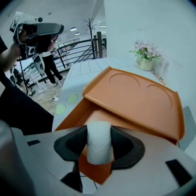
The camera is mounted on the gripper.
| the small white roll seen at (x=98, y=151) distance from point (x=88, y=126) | 0.05 metres |
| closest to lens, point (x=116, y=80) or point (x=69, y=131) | point (x=69, y=131) |
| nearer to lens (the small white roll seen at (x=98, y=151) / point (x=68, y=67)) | the small white roll seen at (x=98, y=151) |
